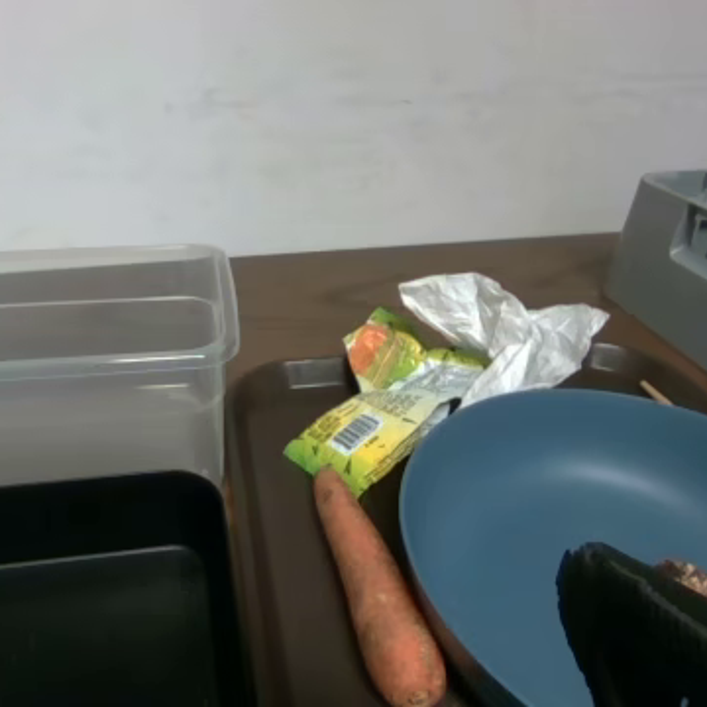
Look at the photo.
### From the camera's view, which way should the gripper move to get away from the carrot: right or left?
Left.

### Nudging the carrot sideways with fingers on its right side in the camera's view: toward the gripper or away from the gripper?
Toward the gripper.

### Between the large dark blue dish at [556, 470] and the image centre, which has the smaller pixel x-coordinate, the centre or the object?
The centre.

